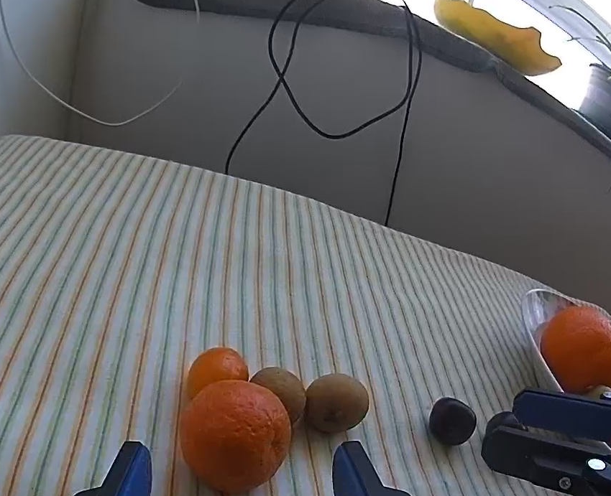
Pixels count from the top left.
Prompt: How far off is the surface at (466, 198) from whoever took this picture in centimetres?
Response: The camera is 57.5 cm from the surface at (466, 198).

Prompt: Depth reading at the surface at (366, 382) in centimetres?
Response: It's roughly 20.9 cm from the lens.

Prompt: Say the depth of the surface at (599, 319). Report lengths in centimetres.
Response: About 25.1 cm.

